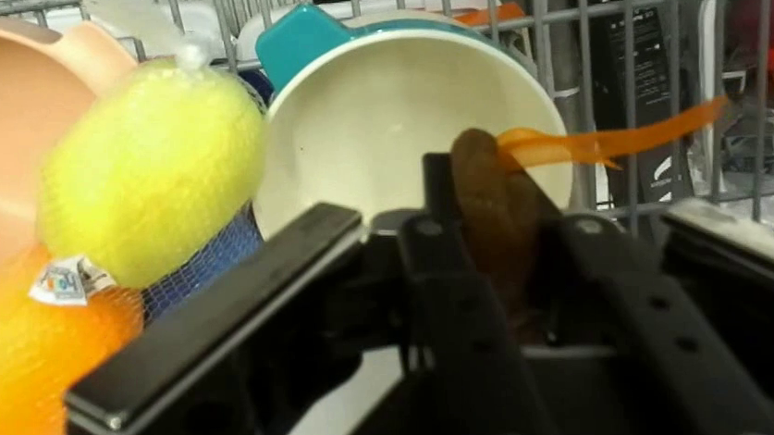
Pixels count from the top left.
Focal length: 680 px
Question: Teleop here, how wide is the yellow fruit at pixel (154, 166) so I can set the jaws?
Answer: 8.0 cm.

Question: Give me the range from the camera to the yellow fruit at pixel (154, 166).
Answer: 21.3 cm.

